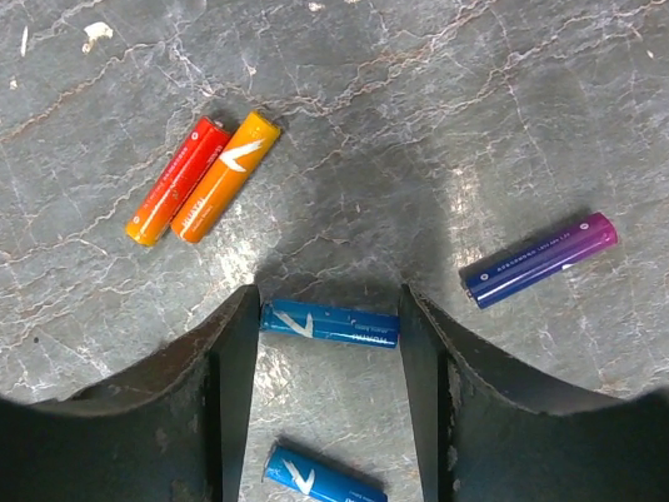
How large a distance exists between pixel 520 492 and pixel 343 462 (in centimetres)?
11.7

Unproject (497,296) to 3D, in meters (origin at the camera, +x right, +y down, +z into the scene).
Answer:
(0.047, 0.013, 0.142)

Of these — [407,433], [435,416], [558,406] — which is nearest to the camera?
[558,406]

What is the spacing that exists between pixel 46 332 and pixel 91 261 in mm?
32

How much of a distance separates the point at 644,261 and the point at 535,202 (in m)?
0.038

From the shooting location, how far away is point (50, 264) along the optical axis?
159 mm

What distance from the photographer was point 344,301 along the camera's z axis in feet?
0.508

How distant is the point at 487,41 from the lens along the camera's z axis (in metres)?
0.133

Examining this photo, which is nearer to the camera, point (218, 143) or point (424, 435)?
point (424, 435)

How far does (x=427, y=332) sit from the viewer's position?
10.9 centimetres

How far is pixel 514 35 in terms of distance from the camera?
0.132 meters

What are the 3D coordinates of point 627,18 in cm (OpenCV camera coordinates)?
(7.9, -6.3, 12.9)

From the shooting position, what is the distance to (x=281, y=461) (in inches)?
6.35

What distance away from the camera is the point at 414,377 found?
125mm

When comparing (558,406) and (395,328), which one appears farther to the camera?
(395,328)

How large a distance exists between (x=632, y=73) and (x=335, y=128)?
84mm

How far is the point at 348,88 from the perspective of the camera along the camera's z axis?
139mm

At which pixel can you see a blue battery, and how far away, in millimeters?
[328, 323], 148 millimeters
